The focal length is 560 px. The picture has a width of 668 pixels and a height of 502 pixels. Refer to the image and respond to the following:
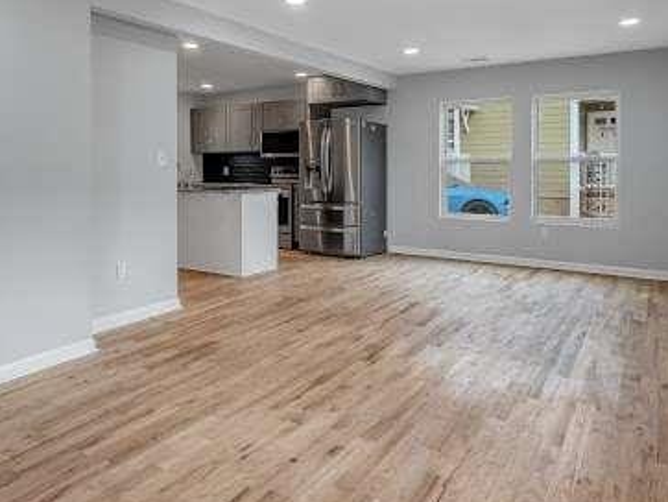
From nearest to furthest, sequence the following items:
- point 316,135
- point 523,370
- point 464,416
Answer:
point 464,416
point 523,370
point 316,135

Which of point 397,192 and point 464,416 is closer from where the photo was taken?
point 464,416

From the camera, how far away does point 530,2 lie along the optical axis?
14.0 feet

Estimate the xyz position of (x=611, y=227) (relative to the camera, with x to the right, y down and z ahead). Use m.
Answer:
(3.04, -0.29, 6.52)

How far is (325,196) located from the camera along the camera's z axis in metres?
7.38

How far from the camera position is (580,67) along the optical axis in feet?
21.2

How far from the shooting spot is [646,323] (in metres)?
4.59

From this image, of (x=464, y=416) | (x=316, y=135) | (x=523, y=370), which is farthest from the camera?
(x=316, y=135)

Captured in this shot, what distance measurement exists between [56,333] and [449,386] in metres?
2.32

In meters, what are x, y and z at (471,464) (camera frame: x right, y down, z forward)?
(0.53, 0.83, 2.38)

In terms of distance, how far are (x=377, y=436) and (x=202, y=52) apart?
13.6 feet

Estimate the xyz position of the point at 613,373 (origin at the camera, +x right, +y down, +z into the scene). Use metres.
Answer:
(1.58, 0.68, 3.47)

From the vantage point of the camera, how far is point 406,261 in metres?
7.26

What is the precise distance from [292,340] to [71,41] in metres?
2.42

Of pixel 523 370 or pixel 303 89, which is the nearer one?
pixel 523 370

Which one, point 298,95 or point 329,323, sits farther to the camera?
point 298,95

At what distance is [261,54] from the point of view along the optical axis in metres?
5.14

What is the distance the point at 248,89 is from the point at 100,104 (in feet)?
15.7

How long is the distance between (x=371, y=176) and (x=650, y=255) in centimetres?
324

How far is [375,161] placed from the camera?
297 inches

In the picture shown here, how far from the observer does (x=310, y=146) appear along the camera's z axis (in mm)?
7371

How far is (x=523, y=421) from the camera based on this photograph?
2789 mm

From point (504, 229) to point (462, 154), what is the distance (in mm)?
1212
